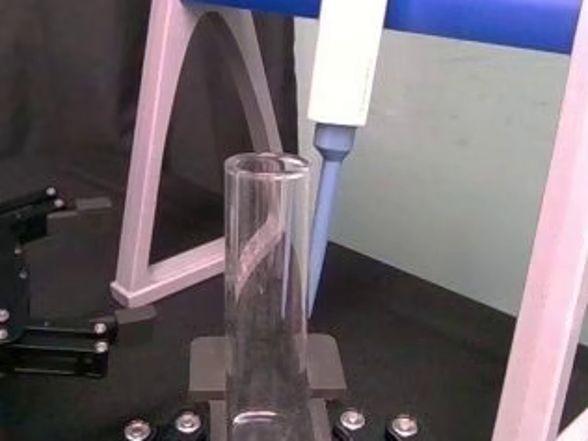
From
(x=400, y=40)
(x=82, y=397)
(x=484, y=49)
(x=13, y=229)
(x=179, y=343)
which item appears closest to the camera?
(x=13, y=229)

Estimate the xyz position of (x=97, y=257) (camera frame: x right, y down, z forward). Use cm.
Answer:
(-15.6, 2.9, 57.5)

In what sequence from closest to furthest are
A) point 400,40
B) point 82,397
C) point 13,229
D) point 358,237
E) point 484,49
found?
point 13,229, point 82,397, point 484,49, point 400,40, point 358,237

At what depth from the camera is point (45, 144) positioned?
81.2 cm

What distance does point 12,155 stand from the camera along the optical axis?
788mm

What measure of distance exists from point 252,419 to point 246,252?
3.4cm

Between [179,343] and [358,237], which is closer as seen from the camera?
[179,343]

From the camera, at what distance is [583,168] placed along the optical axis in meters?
0.28

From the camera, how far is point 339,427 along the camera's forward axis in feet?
0.49

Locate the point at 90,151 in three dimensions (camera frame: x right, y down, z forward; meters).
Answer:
(-0.228, -0.077, 0.801)

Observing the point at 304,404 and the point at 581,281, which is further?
the point at 581,281

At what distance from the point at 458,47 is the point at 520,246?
0.23 meters

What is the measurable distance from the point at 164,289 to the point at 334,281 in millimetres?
122

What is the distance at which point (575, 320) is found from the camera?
0.968 feet

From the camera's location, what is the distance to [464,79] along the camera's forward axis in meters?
0.81

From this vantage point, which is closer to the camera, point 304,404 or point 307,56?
point 304,404

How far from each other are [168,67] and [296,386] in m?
0.35

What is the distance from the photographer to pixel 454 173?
2.829ft

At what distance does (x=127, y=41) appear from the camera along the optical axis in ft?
2.67

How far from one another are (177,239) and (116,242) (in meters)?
0.05

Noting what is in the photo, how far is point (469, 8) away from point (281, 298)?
21.4 cm

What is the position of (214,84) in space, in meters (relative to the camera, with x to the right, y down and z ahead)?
(-0.099, -0.171, 0.905)

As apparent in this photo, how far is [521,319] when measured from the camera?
1.003 feet
